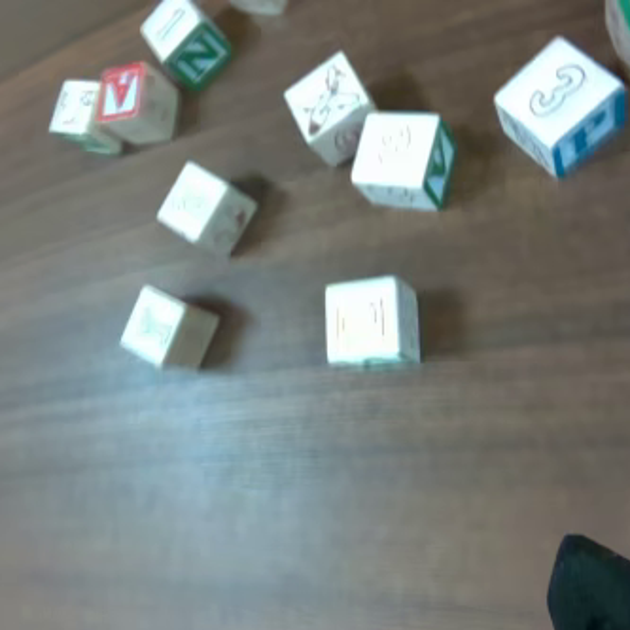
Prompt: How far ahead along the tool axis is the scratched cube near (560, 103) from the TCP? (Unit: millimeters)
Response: The approach depth from the fingertips to the scratched cube near (560, 103) is about 154 mm.

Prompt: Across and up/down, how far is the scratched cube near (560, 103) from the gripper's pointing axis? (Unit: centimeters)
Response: The alignment correction needed for the scratched cube near (560, 103) in the gripper frame is 10.5 cm to the right and 5.8 cm up.

